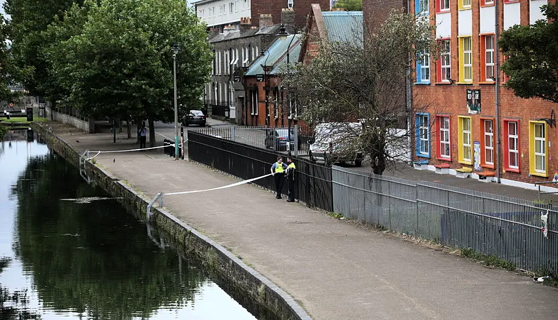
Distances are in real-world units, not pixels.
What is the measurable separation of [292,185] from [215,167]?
478 inches

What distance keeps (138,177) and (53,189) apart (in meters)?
4.58

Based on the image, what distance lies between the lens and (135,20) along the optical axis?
49.7 meters

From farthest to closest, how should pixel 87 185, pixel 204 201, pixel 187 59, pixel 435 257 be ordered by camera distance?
pixel 187 59
pixel 87 185
pixel 204 201
pixel 435 257

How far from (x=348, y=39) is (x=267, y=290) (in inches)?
495

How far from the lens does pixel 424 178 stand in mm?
33875

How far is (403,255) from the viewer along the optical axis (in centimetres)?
1759

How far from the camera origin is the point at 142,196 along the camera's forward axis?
2917 centimetres

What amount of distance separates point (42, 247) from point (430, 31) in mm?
12613

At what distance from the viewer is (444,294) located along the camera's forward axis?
1402 centimetres

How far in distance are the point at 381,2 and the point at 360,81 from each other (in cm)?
1734

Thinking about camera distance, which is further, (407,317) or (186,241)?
(186,241)

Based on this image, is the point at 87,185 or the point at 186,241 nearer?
the point at 186,241

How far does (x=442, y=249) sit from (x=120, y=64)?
32782mm

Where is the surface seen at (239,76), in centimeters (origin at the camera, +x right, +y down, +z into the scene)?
(-304, -646, 7131)

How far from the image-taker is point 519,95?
22.9m

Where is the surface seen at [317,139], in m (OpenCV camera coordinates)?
(1.17, -0.63, 27.97)

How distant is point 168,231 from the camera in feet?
78.8

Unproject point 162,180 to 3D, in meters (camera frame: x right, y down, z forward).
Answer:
(-4.30, 0.76, 33.97)

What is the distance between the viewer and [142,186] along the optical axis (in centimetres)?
3216

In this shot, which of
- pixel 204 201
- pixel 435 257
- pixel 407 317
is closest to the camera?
pixel 407 317

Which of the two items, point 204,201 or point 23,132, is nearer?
point 204,201

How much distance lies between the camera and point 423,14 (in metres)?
36.4
